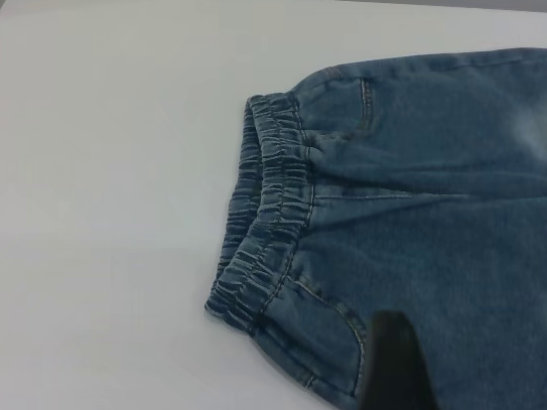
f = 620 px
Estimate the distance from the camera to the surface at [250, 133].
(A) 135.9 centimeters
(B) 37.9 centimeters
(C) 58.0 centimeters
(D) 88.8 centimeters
(C) 58.0 centimeters

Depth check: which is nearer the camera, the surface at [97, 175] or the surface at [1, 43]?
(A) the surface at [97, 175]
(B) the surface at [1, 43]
(A) the surface at [97, 175]

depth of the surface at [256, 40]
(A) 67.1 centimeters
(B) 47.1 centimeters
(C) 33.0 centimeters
(A) 67.1 centimeters

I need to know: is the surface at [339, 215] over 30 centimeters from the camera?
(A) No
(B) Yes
(B) Yes

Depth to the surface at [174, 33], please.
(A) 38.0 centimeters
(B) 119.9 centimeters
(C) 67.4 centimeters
(C) 67.4 centimeters

